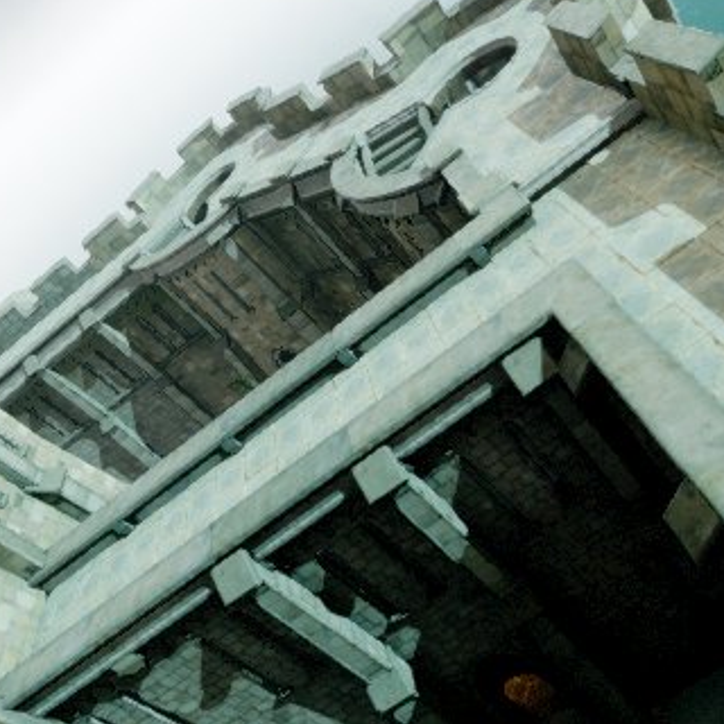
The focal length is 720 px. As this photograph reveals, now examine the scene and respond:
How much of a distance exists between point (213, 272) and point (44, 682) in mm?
19073

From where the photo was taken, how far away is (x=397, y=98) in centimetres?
2381

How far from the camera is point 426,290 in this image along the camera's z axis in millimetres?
14464

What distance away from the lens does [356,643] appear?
1441 cm

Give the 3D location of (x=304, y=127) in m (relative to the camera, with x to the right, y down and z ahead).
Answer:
(-2.29, -9.43, 28.56)

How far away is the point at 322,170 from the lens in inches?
955

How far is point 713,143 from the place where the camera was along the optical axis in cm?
1205

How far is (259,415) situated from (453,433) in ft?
15.2

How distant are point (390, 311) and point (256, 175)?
53.9 feet

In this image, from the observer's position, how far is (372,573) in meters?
14.2

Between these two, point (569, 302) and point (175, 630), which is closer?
point (569, 302)

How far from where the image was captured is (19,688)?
1395 centimetres

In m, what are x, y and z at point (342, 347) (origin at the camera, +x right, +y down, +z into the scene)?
(-0.38, -0.34, 14.77)

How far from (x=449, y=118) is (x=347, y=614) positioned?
13052 mm

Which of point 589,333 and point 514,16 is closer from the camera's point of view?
point 589,333

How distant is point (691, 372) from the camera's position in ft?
28.6

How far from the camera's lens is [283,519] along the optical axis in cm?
1278

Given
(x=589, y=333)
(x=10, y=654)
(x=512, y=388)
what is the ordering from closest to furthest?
1. (x=589, y=333)
2. (x=512, y=388)
3. (x=10, y=654)

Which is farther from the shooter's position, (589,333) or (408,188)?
(408,188)

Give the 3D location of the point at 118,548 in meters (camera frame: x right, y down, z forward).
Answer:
(-5.40, 4.10, 16.39)

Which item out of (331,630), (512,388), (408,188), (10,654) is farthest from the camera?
(408,188)

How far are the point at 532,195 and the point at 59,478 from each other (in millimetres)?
13713

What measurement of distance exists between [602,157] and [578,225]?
1972mm
